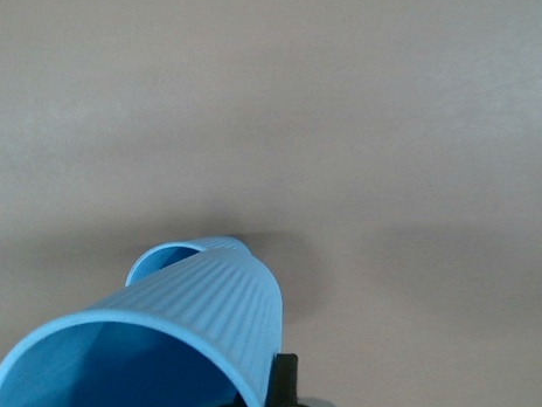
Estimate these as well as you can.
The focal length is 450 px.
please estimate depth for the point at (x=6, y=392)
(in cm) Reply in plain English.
The estimated depth of the point at (x=6, y=392) from the camera is 13.8 cm.
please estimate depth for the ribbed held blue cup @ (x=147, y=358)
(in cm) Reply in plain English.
The estimated depth of the ribbed held blue cup @ (x=147, y=358) from the camera is 19.8 cm.
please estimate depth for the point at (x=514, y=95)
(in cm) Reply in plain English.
The estimated depth of the point at (x=514, y=95) from the camera is 35.5 cm.
